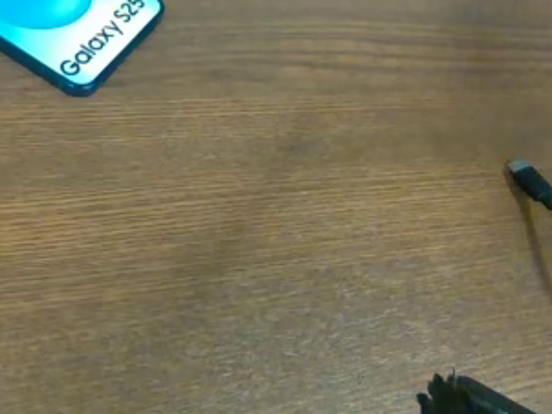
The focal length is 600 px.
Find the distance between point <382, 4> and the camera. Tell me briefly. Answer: 372 mm from the camera.
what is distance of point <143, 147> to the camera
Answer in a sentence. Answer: It's 253 mm away.
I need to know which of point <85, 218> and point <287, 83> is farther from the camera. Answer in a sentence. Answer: Point <287, 83> is further.
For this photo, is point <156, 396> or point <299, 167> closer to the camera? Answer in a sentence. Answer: Point <156, 396> is closer to the camera.
